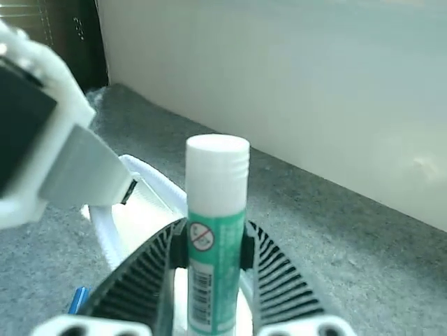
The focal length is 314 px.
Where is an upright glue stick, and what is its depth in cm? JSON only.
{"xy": [217, 181], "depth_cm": 10.5}
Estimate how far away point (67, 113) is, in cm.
9.3
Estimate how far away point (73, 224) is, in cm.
36.5
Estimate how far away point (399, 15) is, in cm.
32.6
